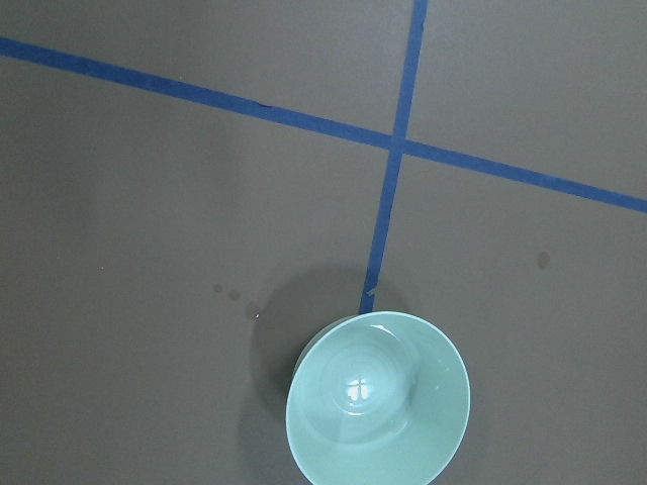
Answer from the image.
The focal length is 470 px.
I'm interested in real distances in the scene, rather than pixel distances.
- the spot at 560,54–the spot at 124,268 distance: 0.34 meters.
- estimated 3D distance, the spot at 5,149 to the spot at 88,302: 0.10 meters.
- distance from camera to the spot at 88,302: 0.29 meters.
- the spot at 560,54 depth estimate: 0.35 meters.
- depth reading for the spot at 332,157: 0.31 meters.
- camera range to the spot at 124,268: 0.29 meters.
